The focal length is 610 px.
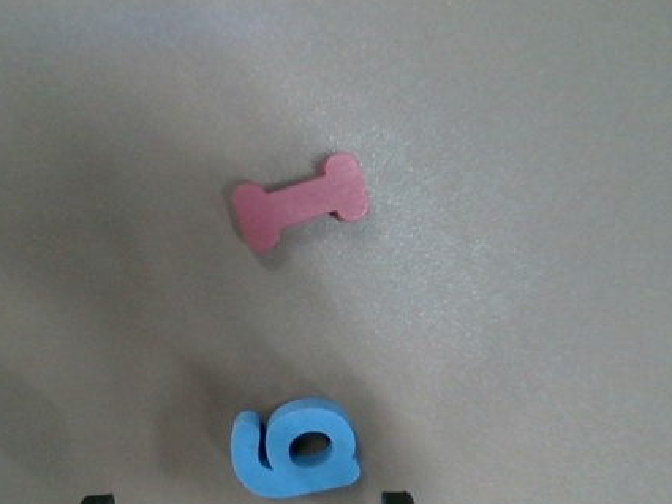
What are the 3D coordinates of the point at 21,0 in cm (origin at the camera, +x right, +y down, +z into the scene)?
(-7.5, -6.0, 14.4)

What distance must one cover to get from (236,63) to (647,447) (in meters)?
0.153

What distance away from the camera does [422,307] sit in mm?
163

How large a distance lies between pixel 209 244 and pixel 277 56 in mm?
49

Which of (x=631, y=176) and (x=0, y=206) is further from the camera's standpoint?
(x=631, y=176)

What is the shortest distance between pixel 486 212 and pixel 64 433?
0.125 m

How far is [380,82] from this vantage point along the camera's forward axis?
15.7 centimetres

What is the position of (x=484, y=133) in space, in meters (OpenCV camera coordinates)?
(0.037, -0.030, 0.161)

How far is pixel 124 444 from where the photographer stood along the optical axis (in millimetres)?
156

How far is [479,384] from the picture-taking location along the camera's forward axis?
16.7 centimetres

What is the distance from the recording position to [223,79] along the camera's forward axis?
15.2cm

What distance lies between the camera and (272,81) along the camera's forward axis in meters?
0.153

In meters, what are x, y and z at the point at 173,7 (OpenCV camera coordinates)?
(-0.039, -0.059, 0.149)

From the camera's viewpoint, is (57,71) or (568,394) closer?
(57,71)

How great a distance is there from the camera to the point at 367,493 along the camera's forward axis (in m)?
0.166

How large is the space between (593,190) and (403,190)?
0.165 feet

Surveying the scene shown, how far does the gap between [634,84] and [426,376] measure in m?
0.092

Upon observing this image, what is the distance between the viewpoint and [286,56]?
0.504 feet

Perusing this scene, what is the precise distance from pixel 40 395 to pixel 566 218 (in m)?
0.146

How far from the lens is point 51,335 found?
15.1 centimetres
